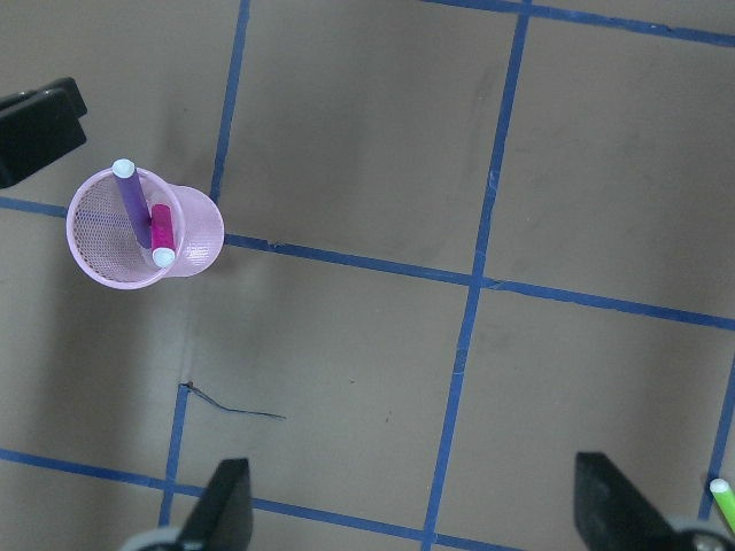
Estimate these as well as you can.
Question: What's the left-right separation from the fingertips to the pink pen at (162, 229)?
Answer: 0.167 meters left.

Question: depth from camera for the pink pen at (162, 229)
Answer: Approx. 0.398 meters.

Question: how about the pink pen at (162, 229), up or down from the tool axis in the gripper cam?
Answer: Up.

